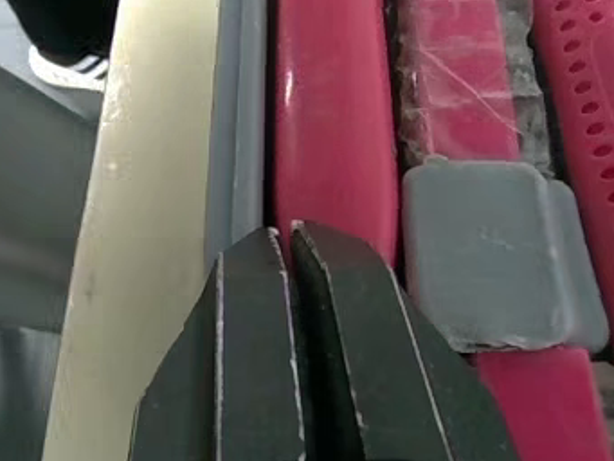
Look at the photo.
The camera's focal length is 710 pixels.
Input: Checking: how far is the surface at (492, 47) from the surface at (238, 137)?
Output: 4.8 cm
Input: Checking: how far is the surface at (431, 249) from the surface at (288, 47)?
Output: 4.3 cm
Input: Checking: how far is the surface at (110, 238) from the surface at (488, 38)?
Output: 7.7 cm
